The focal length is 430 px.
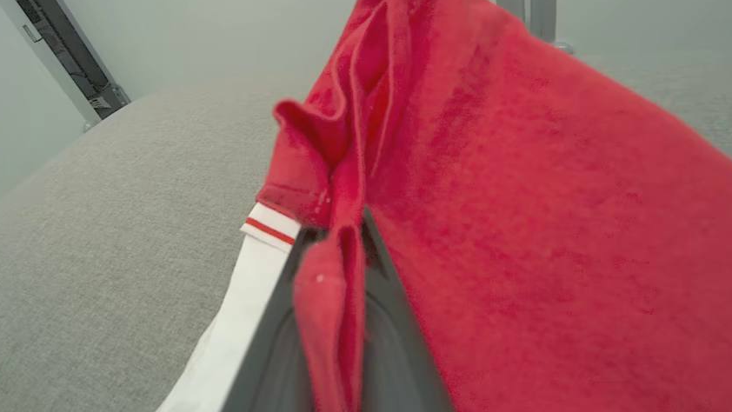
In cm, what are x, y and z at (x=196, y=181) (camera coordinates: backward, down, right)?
(-33.3, -2.0, -13.6)

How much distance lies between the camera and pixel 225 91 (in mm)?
474

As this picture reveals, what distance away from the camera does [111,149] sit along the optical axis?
17.06 inches

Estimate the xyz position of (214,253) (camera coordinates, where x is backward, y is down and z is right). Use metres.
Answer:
(-0.265, 0.030, -0.096)

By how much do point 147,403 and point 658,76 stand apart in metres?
0.382

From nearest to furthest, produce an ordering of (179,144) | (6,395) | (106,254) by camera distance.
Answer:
(6,395) < (106,254) < (179,144)

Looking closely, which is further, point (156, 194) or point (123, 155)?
point (123, 155)

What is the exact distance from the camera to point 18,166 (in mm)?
758

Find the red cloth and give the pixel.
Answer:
(548, 217)

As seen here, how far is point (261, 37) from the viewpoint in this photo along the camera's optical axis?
0.801 metres

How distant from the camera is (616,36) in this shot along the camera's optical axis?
0.590m

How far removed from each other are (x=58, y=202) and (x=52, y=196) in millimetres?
22

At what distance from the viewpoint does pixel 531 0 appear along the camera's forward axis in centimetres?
59.7

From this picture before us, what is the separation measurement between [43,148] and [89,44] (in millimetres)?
345

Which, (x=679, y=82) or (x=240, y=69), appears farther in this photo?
(x=240, y=69)

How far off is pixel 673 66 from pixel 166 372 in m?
0.391

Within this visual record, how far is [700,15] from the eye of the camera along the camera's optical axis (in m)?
0.539

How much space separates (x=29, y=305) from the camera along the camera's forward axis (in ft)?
0.908
